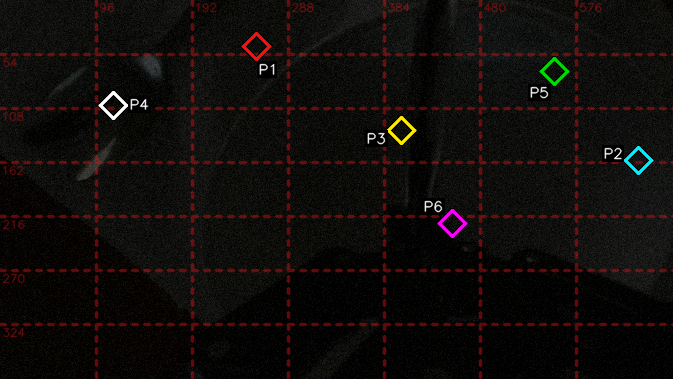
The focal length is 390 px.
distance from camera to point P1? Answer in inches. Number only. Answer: 6
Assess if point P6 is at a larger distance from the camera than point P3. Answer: yep
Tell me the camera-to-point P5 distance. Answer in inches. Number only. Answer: 6
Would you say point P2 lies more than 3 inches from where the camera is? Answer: yep
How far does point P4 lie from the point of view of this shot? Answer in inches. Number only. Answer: 6
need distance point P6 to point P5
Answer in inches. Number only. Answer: 3
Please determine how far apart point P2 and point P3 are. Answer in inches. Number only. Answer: 4
